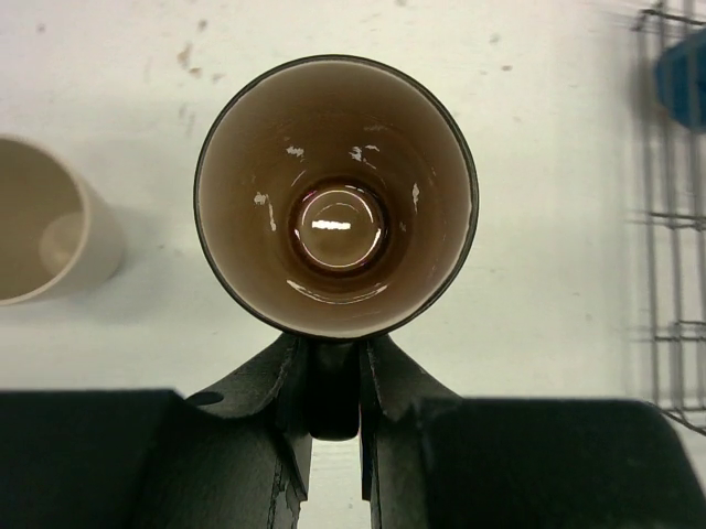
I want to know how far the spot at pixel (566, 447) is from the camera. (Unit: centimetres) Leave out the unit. 3.2
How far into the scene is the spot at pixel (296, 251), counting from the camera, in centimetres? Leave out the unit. 15.4
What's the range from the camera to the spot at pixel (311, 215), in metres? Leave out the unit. 0.159
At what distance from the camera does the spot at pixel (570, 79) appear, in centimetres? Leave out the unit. 39.1
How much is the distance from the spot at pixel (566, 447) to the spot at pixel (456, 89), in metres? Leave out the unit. 0.375
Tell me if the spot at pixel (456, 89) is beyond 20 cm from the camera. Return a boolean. true
